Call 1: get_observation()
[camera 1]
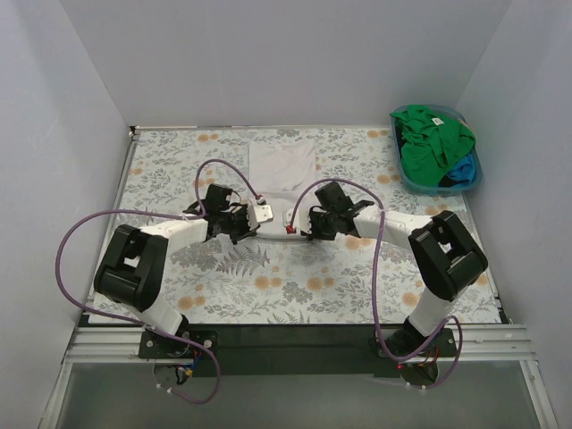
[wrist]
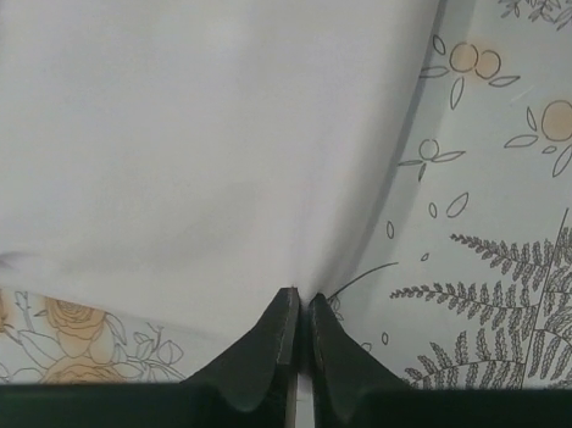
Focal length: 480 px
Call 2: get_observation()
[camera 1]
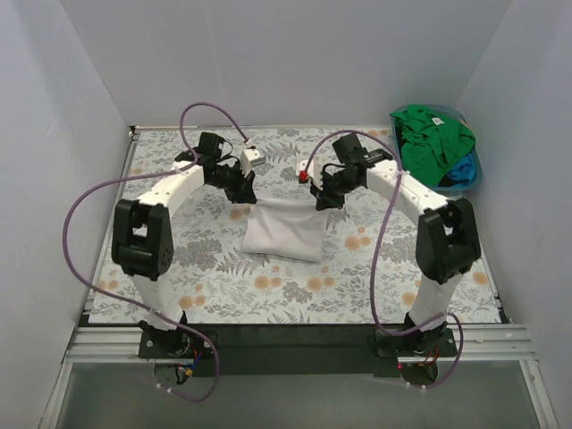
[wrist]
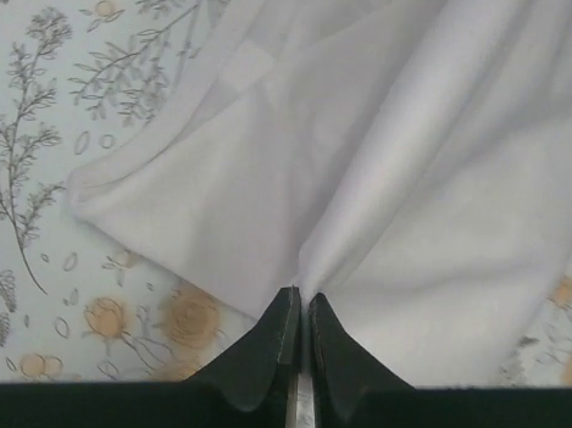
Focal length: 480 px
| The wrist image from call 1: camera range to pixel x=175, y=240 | 170 mm. |
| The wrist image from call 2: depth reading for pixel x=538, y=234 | 218 mm. |
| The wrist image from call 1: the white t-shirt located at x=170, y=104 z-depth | 170 mm. |
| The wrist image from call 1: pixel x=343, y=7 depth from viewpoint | 155 mm. |
